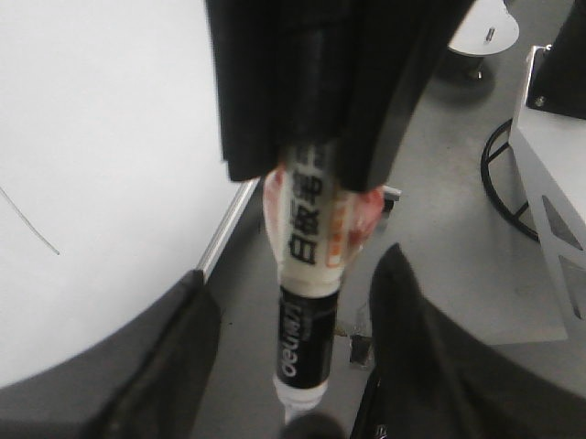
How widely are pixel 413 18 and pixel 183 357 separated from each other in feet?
0.283

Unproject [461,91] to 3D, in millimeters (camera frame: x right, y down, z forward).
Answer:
(588, -375, 1579)

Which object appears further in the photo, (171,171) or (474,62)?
(474,62)

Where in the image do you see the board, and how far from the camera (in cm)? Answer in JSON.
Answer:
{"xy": [92, 137], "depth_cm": 35.4}

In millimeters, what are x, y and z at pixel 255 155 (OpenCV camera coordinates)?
(-6, -7, 77)

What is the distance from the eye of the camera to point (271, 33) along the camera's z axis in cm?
6.7

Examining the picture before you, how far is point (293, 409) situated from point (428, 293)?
115.4cm

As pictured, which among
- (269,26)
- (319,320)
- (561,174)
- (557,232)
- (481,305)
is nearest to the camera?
(269,26)

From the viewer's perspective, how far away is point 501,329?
3.706ft

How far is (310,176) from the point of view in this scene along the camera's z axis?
0.256 ft

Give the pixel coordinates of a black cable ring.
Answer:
(499, 183)

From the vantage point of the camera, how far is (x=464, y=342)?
0.273ft

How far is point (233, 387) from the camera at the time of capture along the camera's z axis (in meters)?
1.039

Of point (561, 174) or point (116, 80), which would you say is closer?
point (116, 80)

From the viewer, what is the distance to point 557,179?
0.398 meters

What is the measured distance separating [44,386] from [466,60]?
1796 millimetres

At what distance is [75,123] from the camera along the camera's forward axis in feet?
1.129

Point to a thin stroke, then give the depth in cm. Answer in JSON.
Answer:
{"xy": [27, 221], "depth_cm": 32.3}

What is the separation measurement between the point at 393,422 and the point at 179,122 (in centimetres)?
35.4

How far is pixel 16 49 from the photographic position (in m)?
0.313
